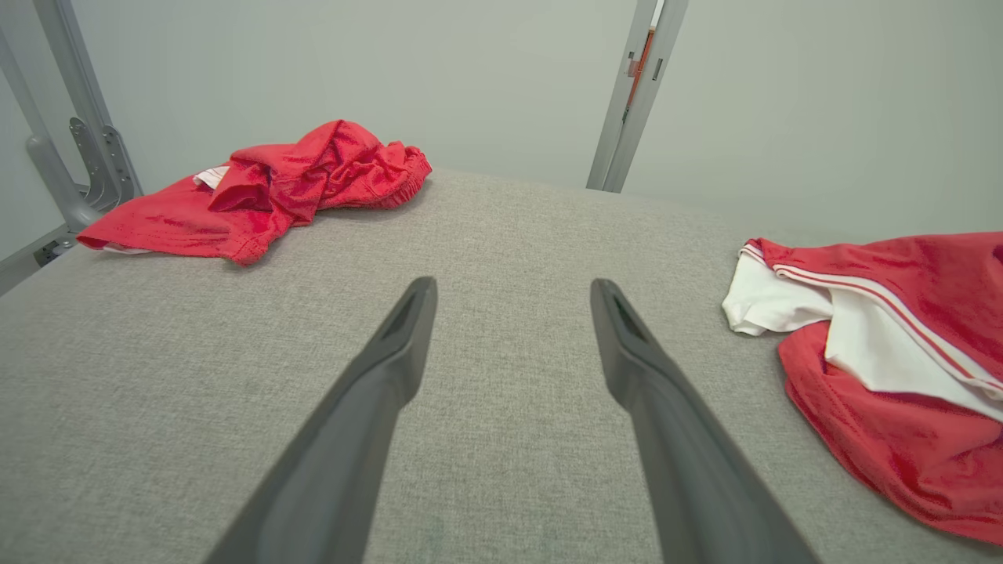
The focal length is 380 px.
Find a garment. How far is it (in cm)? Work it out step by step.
Position in the image: (332, 171)
Edges: (130, 252), (402, 144)
Apparent span = √((402 - 130)² + (252 - 144)²) = 293 px
Real span ≈ 22.6 cm
Depth = focal length · real span / apparent span = 380 · 22.6 / 293 = 29.3 cm
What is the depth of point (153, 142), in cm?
74.9
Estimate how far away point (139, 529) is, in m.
0.144
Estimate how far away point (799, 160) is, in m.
0.737
